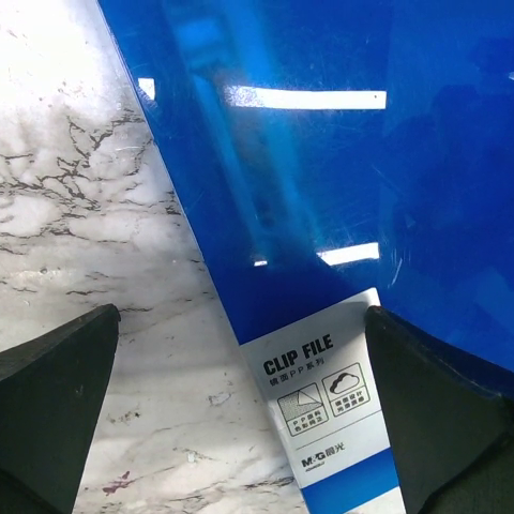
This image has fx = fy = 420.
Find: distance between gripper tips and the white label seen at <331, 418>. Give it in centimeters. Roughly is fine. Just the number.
5

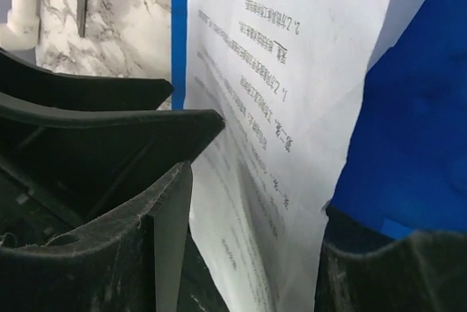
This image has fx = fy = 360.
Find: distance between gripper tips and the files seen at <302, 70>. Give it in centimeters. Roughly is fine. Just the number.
6

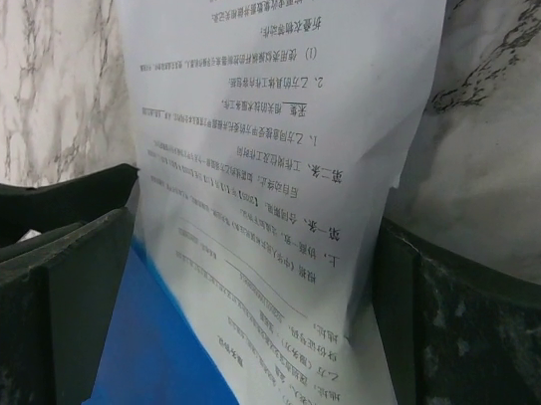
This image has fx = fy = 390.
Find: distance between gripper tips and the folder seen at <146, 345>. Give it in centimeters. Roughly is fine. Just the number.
23

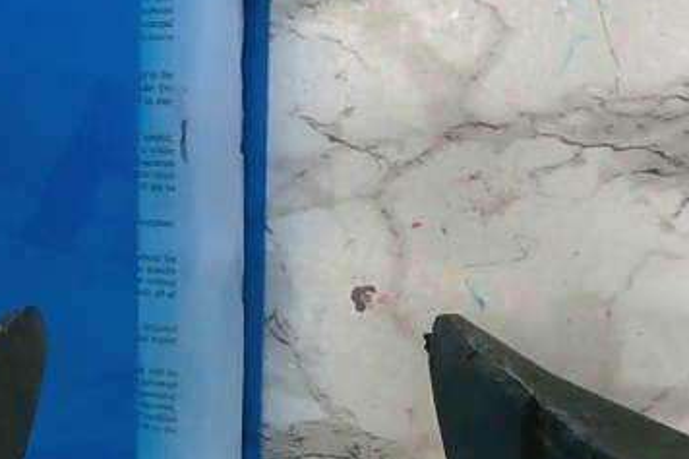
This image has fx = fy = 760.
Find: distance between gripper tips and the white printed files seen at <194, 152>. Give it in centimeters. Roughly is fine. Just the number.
12

